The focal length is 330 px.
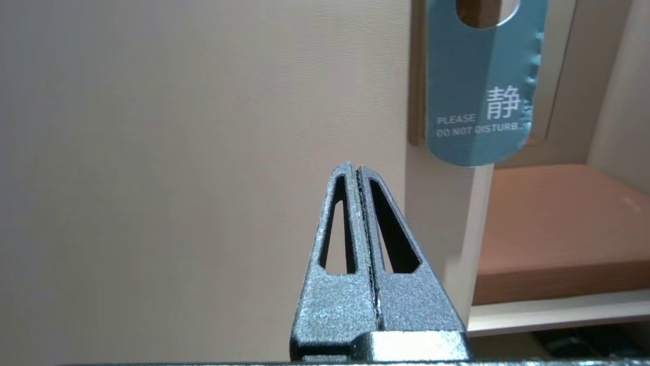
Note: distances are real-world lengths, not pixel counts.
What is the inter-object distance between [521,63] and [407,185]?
0.158 m

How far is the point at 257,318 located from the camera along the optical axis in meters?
0.436

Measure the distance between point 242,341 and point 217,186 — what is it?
0.776 feet

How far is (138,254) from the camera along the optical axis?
0.374 m

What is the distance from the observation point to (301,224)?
37.8 cm

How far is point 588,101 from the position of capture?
0.939 m

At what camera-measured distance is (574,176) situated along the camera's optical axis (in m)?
0.941

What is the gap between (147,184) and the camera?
1.111ft

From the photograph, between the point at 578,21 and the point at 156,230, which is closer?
the point at 156,230

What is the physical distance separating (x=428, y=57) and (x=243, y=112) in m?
0.172

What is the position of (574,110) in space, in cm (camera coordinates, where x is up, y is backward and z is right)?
(22.3, -95.2, 72.0)

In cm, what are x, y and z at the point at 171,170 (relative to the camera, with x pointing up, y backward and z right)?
(1.8, -33.5, -15.6)

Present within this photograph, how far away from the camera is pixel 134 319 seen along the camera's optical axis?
0.413 metres

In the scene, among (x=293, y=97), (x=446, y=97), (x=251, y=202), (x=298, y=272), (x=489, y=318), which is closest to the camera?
(x=446, y=97)

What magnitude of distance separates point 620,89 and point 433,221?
2.889ft

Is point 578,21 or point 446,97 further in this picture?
point 578,21

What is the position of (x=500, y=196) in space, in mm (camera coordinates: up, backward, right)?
(-25, -867, 462)

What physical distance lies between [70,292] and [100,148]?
0.626 ft

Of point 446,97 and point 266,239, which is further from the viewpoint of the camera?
point 266,239

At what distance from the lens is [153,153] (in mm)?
326

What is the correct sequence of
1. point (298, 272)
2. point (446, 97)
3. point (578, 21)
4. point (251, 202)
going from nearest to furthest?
point (446, 97), point (251, 202), point (298, 272), point (578, 21)

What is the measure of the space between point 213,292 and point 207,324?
0.180 feet

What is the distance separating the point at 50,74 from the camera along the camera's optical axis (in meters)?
0.289
